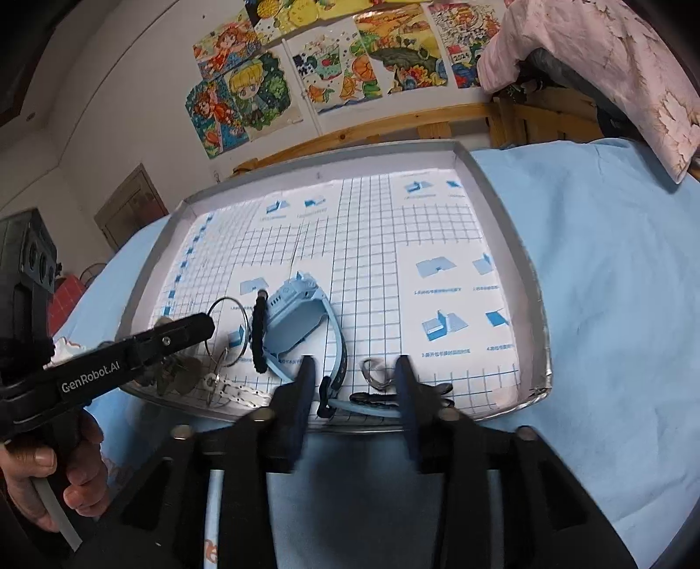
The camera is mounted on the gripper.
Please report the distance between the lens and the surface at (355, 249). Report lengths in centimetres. 21.3 cm
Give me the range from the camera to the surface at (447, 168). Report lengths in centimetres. 24.9 cm
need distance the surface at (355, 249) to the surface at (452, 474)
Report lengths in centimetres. 18.1 cm
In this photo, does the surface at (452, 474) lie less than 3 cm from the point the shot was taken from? No
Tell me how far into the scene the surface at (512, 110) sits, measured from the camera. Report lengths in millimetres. 627 mm
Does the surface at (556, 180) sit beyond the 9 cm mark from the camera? Yes
